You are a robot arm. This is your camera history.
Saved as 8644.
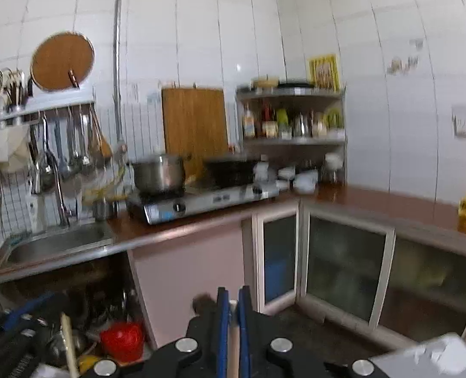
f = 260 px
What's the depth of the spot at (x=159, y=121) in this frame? approx. 1.48m
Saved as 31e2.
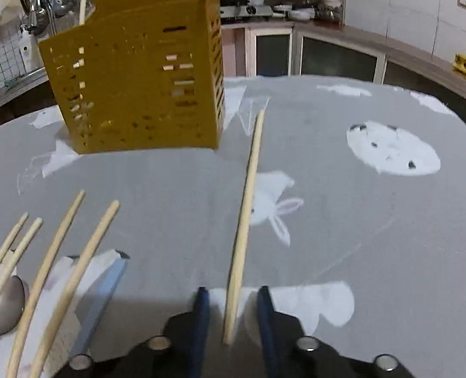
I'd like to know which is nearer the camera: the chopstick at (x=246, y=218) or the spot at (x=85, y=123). the chopstick at (x=246, y=218)
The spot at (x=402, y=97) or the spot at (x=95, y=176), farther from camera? the spot at (x=402, y=97)
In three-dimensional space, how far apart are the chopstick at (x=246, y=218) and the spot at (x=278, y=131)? approx. 0.11m
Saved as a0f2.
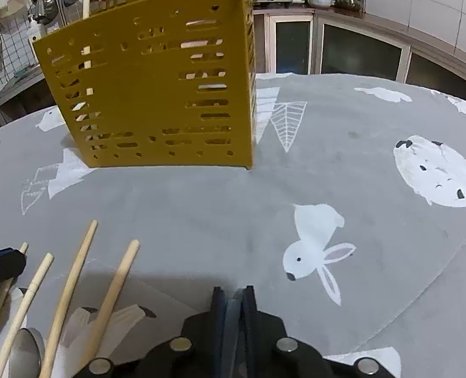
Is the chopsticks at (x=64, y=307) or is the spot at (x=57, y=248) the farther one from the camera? the spot at (x=57, y=248)
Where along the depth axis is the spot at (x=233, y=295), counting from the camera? approx. 0.12m
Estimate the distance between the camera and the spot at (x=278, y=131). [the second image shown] approx. 0.24m
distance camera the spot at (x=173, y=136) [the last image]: approx. 0.18m
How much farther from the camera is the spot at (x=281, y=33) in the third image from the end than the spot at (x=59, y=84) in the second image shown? 1.78m
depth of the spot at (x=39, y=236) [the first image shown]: approx. 0.99m
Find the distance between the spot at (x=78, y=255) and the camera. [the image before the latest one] approx. 0.14m
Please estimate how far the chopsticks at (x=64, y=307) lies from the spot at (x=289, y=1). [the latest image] approx. 1.47m
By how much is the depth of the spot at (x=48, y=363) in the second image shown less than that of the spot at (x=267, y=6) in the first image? 1.77m
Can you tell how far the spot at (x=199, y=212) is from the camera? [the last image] approx. 0.17m
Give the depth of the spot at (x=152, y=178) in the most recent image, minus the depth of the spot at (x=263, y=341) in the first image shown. 0.11m
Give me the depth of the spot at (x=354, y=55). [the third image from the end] approx. 1.50m
